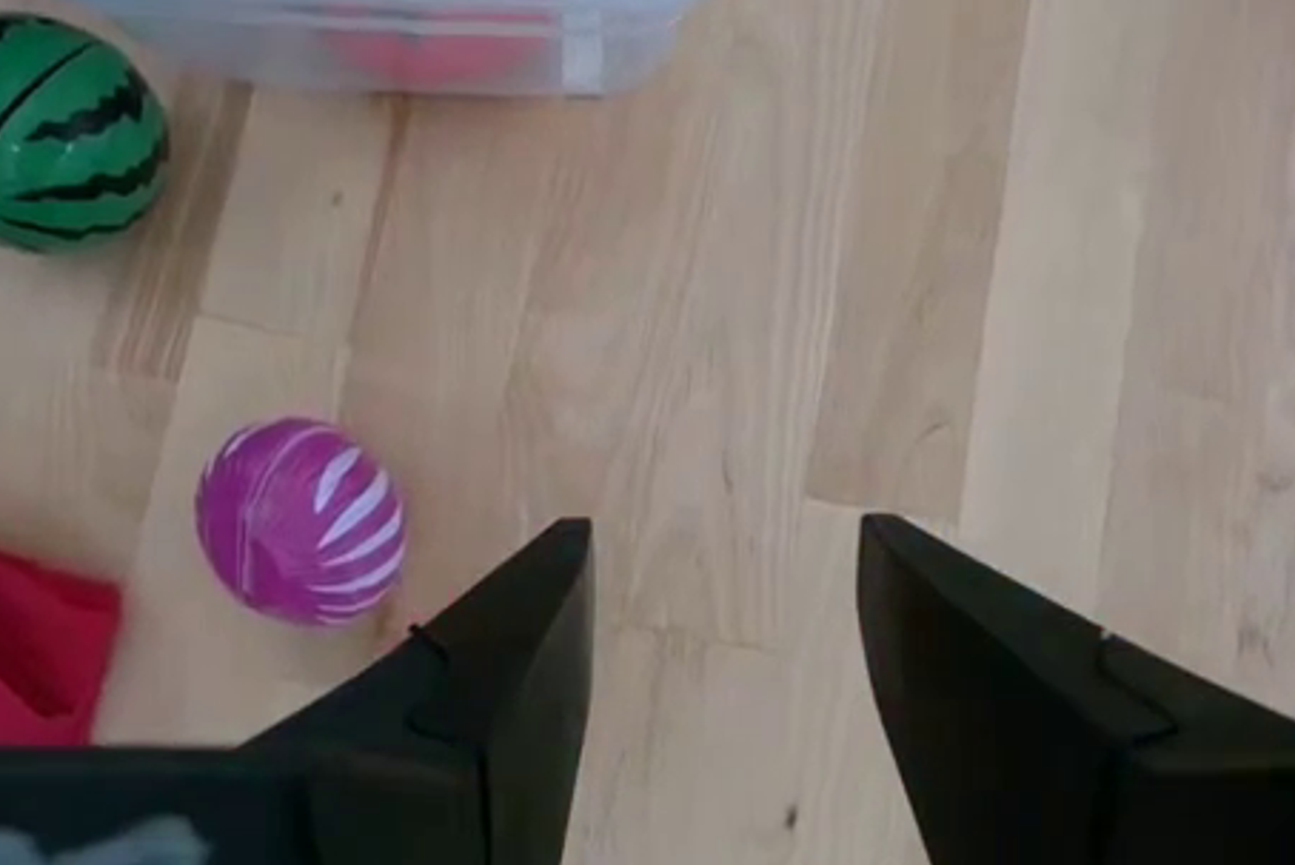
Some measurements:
If the camera panned right, would the green striped ball at (24, 109)'s distance from the centre of the view grow?
Answer: yes
Would a robot that believes the purple striped toy ball at (298, 503) is further left than the green striped ball at (24, 109) in this view be mistaken?
Answer: yes
